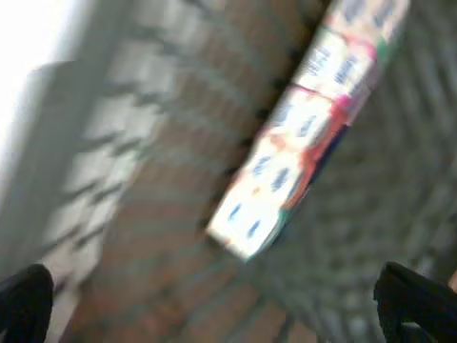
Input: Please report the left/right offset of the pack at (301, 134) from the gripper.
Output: 6.9 centimetres to the right.
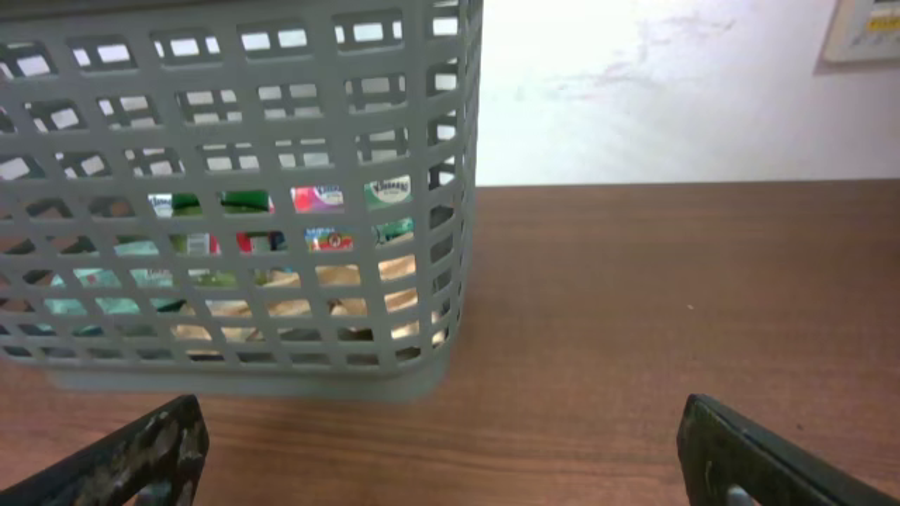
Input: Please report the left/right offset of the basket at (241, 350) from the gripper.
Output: 13.1 centimetres to the left.
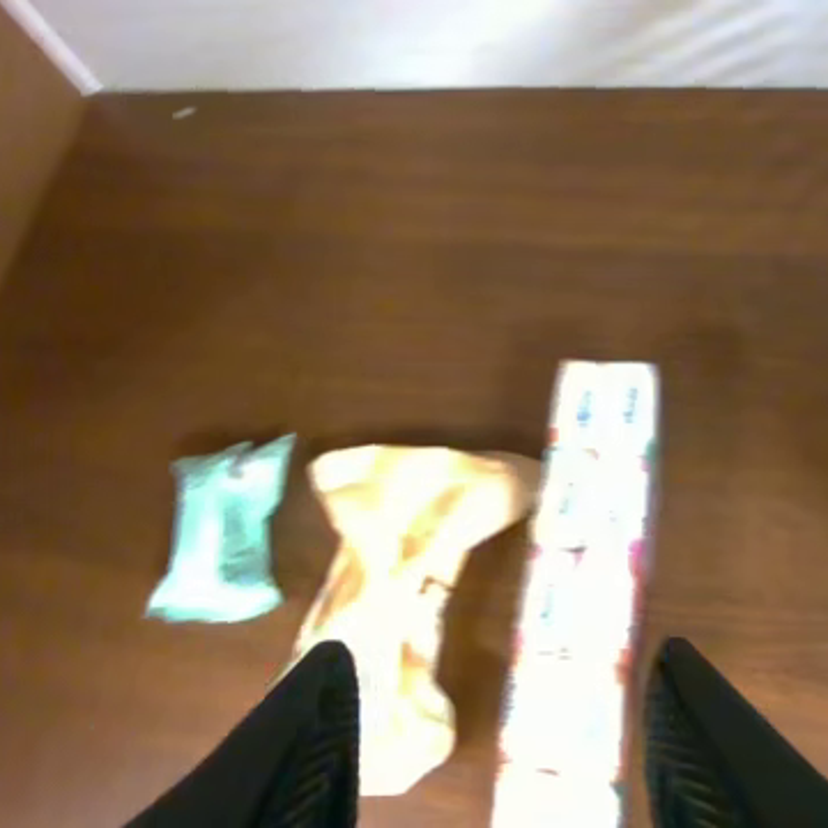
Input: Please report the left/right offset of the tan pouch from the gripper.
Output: 7.4 centimetres to the left.
